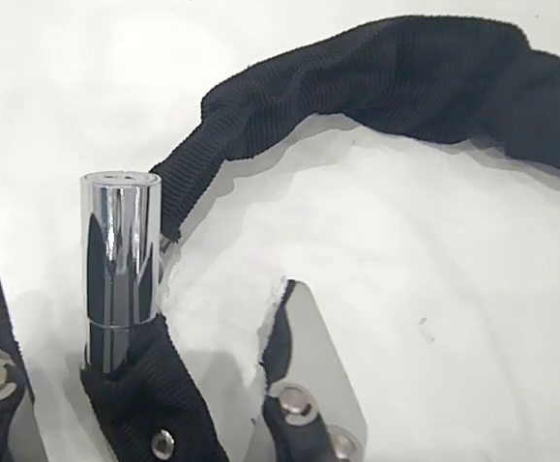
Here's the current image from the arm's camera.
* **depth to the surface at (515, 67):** 149 millimetres.
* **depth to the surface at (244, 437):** 122 millimetres.
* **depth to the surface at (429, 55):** 146 millimetres.
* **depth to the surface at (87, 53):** 160 millimetres.
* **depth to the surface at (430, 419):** 130 millimetres.
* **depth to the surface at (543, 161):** 160 millimetres.
